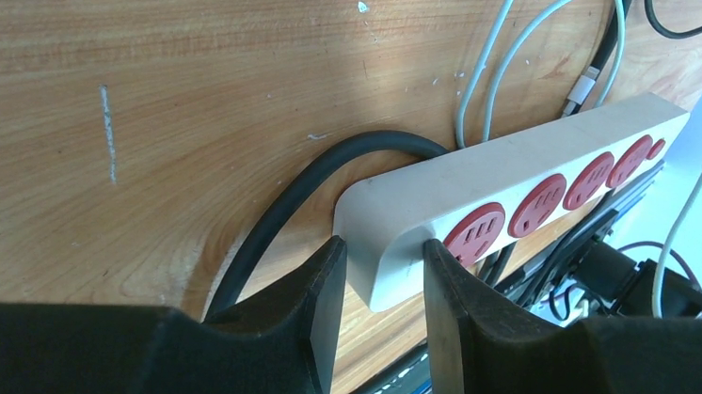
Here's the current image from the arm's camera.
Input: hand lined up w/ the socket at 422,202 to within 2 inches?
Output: yes
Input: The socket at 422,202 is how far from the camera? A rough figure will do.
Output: 6 inches
